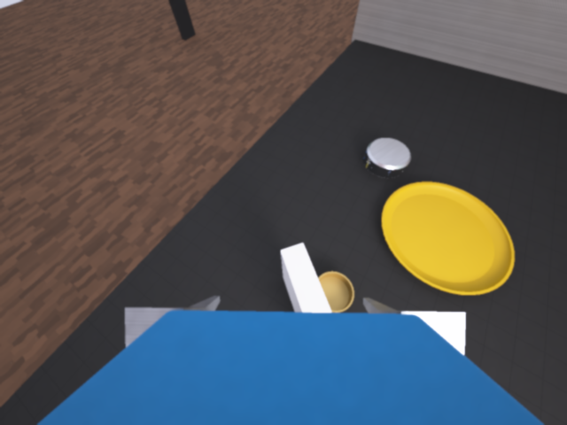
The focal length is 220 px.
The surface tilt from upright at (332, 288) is 90 degrees.
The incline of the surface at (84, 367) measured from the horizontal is 0 degrees.
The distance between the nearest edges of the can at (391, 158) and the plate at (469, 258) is 0.031 metres.
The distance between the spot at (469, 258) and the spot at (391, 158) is 0.216 metres.
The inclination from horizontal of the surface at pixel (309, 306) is 0 degrees.
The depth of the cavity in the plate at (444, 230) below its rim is 0.012 metres.
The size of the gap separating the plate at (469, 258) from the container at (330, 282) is 0.091 metres.
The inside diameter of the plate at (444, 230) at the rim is 0.199 metres.
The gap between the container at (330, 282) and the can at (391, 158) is 0.227 metres.
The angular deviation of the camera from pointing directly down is 30 degrees.
